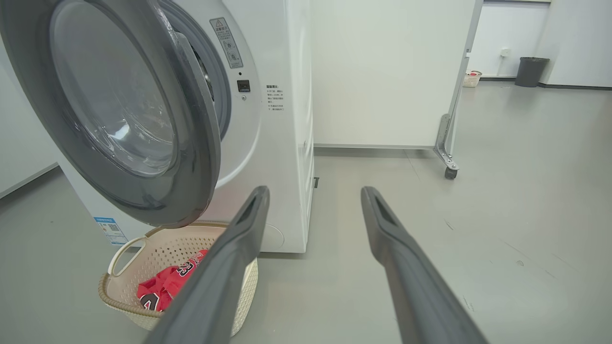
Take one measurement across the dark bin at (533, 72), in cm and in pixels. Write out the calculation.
Physical size: about 23.3 cm
Edges: (518, 69), (542, 74)
Size in the image = sqrt((542 - 518)^2 + (74 - 69)^2) = 25 px
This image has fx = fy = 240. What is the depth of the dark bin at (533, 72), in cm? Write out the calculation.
Depth = focal length * physical size / size in the image = 240 * 23.3 / 25 = 223.7 cm
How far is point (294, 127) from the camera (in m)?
0.438
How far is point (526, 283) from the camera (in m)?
0.547
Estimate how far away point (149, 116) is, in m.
0.497
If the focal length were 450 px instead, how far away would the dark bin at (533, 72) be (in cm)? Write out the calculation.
Depth = focal length * physical size / size in the image = 450 * 23.3 / 25 = 419.4 cm
